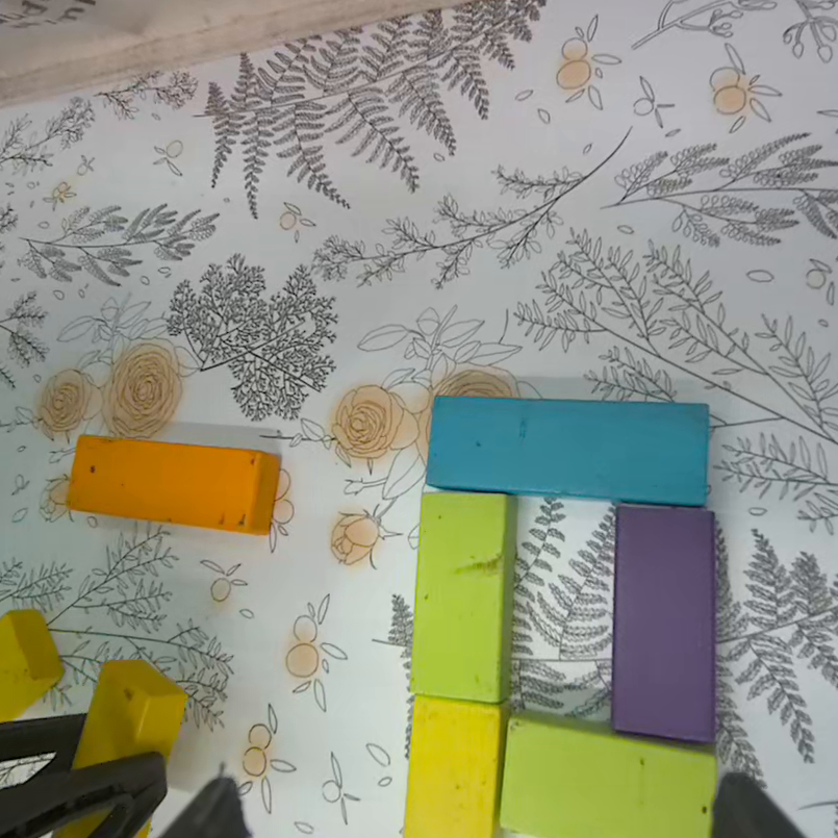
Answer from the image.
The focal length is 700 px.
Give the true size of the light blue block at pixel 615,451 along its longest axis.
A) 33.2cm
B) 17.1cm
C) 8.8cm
C) 8.8cm
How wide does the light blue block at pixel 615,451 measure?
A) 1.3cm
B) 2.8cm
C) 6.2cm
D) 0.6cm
B) 2.8cm
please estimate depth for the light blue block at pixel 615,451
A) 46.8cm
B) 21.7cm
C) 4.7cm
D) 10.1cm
B) 21.7cm
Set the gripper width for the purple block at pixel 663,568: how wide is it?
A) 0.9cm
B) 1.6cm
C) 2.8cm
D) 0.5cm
C) 2.8cm
